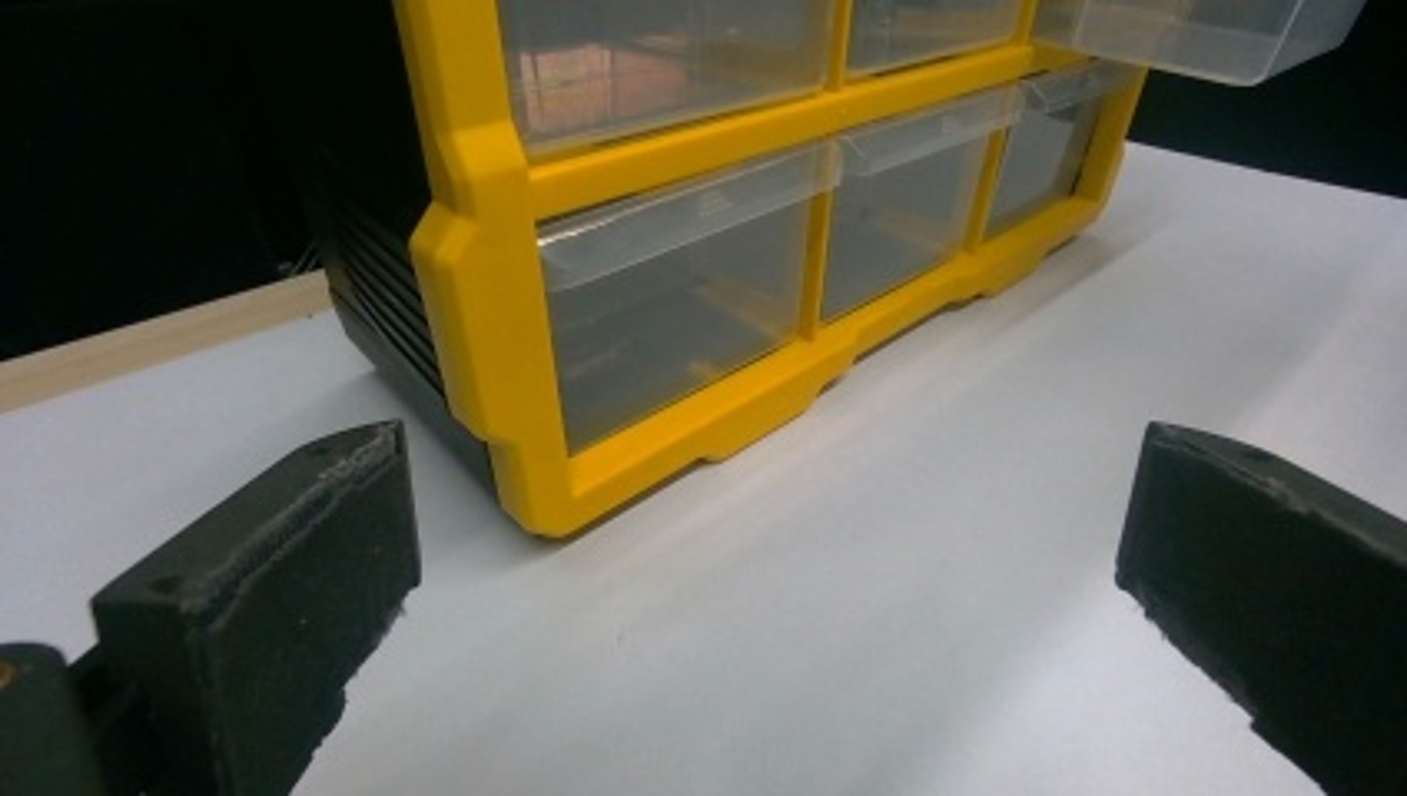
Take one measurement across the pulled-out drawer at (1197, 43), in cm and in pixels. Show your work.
Real size ≈ 11.5 cm
Edges: (1050, 43), (1342, 43)
Size in pixels = 1342 - 1050 = 292 px
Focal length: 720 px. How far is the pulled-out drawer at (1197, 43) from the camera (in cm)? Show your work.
Depth = focal length × real size / size in pixels = 720 × 11.5 / 292 = 28.4 cm
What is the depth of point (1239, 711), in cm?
19.0
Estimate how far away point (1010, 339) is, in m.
0.342
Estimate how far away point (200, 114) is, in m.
1.087
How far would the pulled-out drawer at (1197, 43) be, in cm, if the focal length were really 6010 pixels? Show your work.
Depth = focal length × real size / size in pixels = 6010 × 11.5 / 292 = 236.7 cm
